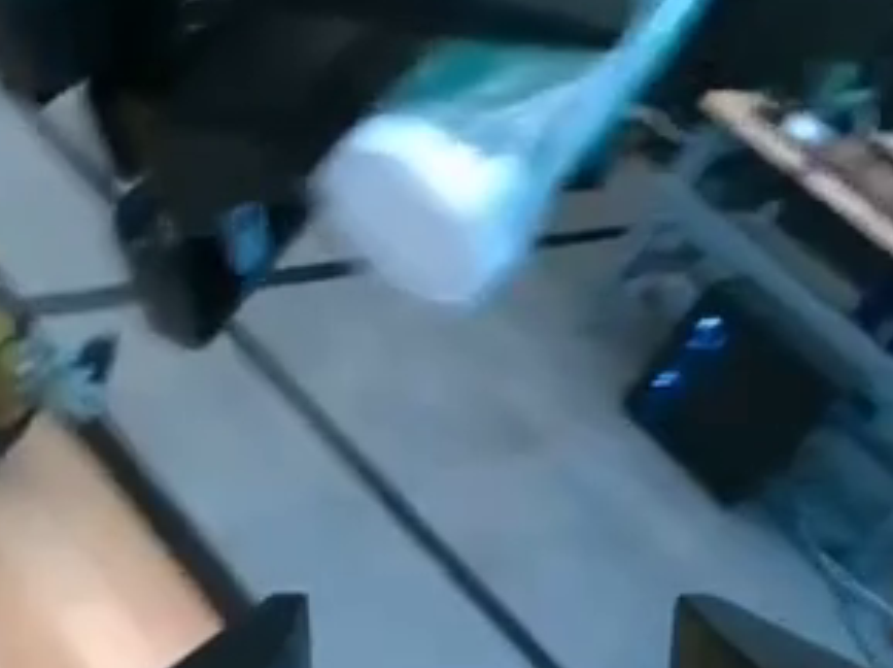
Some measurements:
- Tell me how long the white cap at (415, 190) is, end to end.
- around 3.0 cm
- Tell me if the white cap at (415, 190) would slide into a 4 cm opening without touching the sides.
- yes
